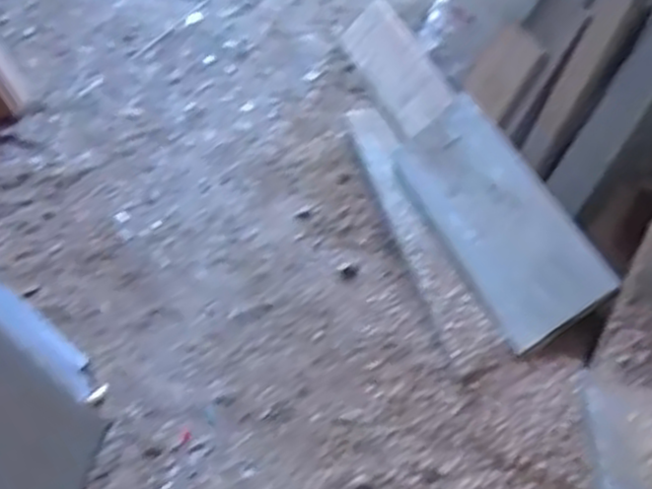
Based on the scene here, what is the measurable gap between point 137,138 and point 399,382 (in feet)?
3.488

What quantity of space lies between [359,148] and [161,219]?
0.566m

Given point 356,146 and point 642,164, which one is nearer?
point 642,164

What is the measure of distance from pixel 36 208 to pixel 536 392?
133.7 centimetres

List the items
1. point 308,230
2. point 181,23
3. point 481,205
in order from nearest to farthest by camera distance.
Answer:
point 481,205
point 308,230
point 181,23

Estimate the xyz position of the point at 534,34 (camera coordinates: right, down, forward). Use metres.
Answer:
(0.485, -0.495, 1.949)

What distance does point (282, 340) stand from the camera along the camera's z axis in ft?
5.940

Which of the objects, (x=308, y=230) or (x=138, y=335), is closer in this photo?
(x=138, y=335)

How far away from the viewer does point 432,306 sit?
1806 mm

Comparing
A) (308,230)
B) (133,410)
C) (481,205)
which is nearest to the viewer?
(133,410)

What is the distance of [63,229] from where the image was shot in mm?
1985

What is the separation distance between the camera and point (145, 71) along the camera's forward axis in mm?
2410

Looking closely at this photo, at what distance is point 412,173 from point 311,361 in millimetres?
552

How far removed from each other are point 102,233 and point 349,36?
95.6 cm

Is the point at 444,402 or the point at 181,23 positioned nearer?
the point at 444,402

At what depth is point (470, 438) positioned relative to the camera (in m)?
1.627

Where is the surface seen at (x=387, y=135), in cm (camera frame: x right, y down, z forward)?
(15.4, -28.4, 209.7)

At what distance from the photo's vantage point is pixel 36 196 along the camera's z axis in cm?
207.5

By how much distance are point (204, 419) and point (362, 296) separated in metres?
0.475

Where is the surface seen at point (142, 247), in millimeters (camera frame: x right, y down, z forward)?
(-468, 8, 1965)

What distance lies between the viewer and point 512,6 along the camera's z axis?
203.7 cm

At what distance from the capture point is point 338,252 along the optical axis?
196.2cm

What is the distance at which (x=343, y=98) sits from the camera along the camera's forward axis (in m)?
2.340
